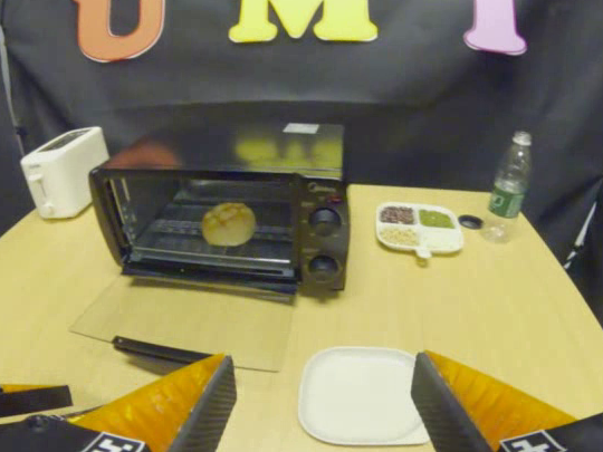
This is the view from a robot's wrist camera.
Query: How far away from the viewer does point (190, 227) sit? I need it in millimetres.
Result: 569 mm
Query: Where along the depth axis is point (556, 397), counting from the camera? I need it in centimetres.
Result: 30.0 cm
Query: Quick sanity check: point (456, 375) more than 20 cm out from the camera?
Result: no
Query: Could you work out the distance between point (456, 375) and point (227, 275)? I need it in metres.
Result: 0.421 m
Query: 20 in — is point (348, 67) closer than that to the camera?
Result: no
